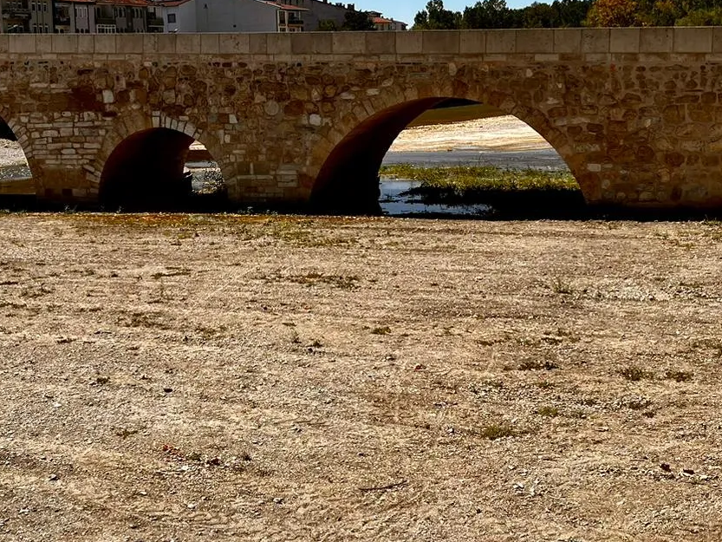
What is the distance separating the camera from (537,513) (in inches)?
230

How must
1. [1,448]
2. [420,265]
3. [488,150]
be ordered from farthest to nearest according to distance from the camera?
[488,150] → [420,265] → [1,448]

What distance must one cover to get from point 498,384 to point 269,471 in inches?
93.4

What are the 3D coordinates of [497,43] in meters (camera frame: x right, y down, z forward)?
(2.25, -3.79, 15.27)

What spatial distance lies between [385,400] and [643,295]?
4249 mm

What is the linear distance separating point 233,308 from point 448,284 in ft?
8.75

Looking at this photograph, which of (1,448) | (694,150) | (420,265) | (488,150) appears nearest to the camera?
(1,448)

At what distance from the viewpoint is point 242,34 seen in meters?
15.8

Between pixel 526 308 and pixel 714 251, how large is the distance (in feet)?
12.4

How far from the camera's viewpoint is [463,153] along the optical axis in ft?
101

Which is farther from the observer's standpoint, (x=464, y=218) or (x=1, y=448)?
(x=464, y=218)

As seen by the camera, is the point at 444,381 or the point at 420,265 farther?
the point at 420,265

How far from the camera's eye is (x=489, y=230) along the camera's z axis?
14.7m

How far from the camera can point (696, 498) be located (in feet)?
19.8

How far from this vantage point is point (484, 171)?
80.0 feet

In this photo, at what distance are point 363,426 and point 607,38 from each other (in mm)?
10205

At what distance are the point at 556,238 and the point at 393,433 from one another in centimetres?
753

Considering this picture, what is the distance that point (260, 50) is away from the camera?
53.3 ft

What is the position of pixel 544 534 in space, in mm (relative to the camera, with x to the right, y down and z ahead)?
(1032, 1495, 5609)

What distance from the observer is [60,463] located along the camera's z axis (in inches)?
250

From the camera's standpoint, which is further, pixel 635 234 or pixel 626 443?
pixel 635 234

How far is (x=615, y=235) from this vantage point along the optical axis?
1379 centimetres

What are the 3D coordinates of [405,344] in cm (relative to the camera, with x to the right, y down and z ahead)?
(40, 69, 892)
